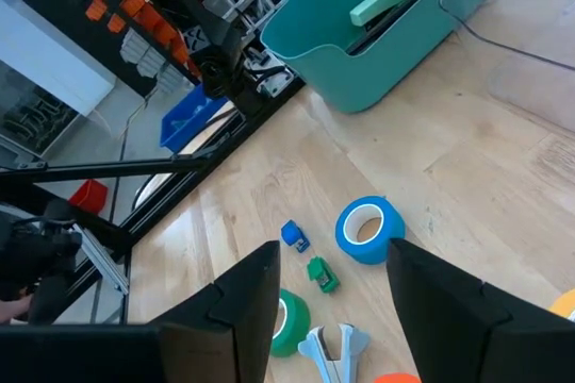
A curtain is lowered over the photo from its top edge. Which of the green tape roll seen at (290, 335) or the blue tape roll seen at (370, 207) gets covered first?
the blue tape roll
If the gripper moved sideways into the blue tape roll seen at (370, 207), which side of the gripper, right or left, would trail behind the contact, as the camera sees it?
left
